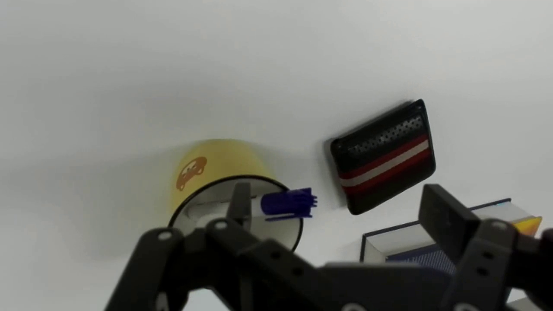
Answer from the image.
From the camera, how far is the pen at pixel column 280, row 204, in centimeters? 20.4cm
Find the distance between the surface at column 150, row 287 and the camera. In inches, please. 3.4in
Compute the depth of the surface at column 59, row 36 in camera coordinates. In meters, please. 0.213m
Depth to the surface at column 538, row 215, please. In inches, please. 19.2in
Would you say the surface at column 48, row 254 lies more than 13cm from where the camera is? Yes
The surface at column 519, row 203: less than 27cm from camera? No
